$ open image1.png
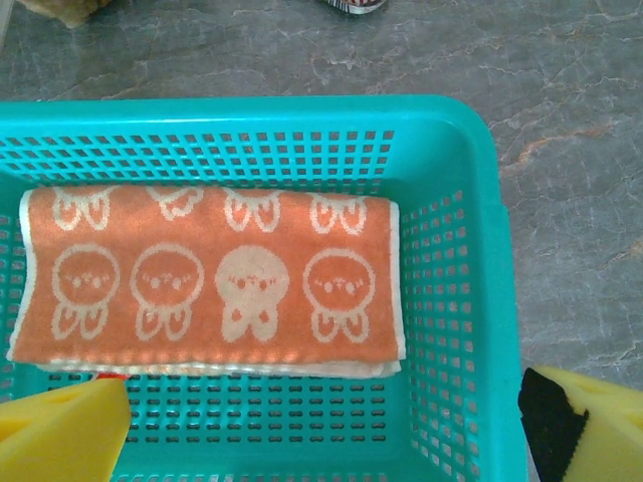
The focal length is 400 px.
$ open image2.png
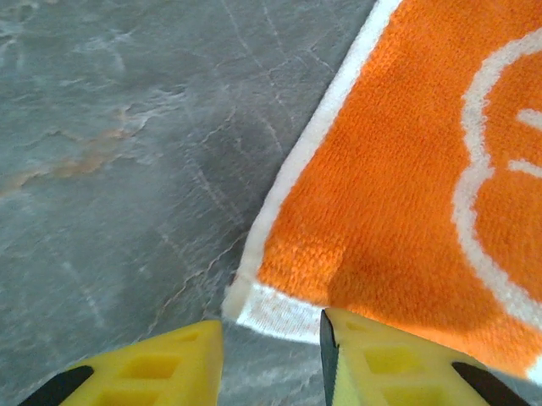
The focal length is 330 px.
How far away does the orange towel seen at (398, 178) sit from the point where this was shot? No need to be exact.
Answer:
~94 mm
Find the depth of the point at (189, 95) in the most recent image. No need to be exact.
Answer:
~92 mm
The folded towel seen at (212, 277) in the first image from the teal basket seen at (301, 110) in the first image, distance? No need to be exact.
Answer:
~127 mm
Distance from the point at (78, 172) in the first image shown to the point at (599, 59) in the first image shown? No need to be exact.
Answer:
~418 mm
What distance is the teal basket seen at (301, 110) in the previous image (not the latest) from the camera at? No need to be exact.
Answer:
~216 mm
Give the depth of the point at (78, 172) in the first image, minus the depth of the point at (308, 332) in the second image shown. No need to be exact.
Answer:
166 mm
